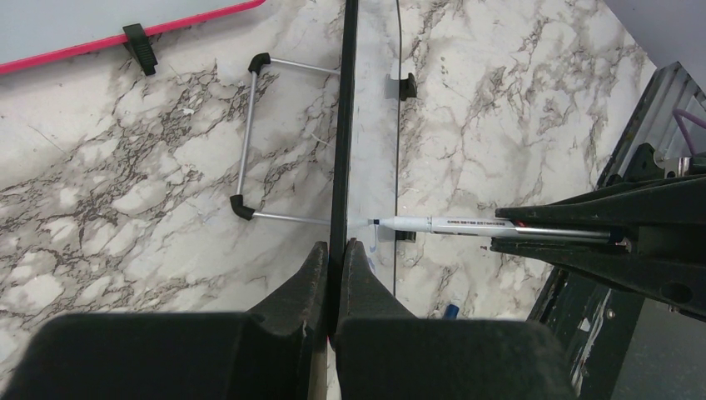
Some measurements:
Should an alarm that triggers when the marker at <444, 225> is left of the gripper in the camera view stay silent?
A. yes
B. no
Answer: A. yes
Would it be wrong to say the gripper is to the left of the marker at <444, 225> in the wrist camera image?
A. no
B. yes
Answer: A. no
The whiteboard at <52, 29> never gets reached by a sideways scan starting at the image centre if the scan goes which way, left or right?
A. right
B. left
Answer: A. right
